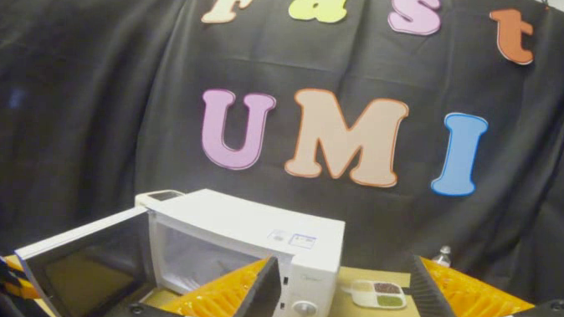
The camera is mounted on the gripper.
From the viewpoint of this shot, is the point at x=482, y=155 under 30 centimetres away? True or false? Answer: false
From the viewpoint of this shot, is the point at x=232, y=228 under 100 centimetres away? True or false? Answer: true
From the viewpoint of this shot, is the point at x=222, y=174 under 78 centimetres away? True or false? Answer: false
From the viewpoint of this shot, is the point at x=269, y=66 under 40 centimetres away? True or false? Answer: false
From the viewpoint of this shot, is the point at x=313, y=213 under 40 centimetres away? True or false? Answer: false
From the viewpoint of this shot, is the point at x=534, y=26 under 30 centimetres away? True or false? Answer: false
